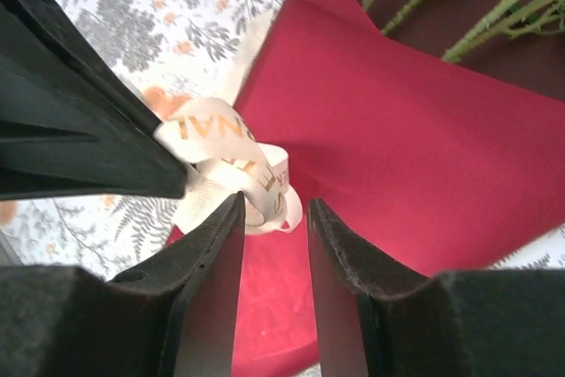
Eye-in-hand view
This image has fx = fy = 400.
which direction should the gripper slide sideways so it gets farther from the cream ribbon at <206, 134>?
right
Would the red paper at <451, 165> have to shift to the right or to the left to be centred horizontally in the shot?
left
Does sliding the cream ribbon at <206, 134> across to the red paper at <451, 165> bring it closer to the camera or take it farther from the camera?
farther
